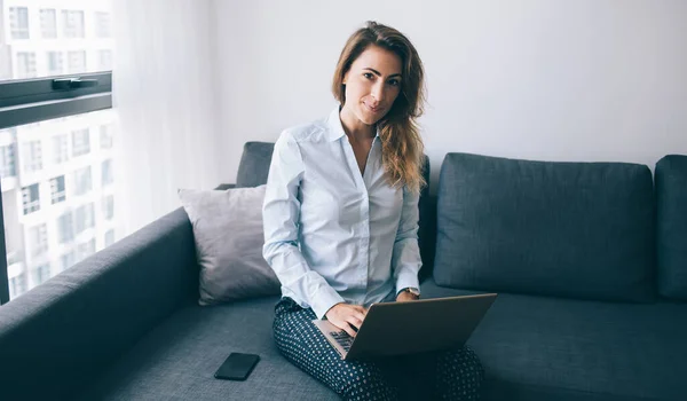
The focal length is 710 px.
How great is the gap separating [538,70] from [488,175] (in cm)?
48

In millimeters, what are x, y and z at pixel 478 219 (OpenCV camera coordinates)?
(443, 62, 2336)

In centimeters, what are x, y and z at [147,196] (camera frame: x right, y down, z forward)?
(-65, -1, 235)

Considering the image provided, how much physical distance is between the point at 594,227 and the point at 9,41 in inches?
71.4

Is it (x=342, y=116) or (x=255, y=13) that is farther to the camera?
(x=255, y=13)

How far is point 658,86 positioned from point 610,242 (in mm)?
624

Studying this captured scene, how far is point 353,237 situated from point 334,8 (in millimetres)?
1100

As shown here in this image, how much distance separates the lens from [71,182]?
91.7 inches

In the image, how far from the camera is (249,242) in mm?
2203

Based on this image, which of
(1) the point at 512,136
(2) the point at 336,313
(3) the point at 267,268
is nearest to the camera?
(2) the point at 336,313

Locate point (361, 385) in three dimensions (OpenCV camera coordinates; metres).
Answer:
(0.04, 0.41, 1.58)

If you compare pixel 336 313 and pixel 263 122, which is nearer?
pixel 336 313

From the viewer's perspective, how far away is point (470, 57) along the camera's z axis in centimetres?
258

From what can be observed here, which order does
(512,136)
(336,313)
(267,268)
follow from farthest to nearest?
(512,136)
(267,268)
(336,313)

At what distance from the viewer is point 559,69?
254 centimetres

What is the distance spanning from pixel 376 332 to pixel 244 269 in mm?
745

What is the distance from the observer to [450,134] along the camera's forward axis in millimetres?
2648

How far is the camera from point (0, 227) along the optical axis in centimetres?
189

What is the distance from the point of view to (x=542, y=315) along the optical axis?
7.10 feet

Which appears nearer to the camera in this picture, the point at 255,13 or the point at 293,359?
the point at 293,359

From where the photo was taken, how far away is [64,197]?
2.31m

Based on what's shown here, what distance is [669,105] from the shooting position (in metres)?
2.50

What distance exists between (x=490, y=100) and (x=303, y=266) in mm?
1145
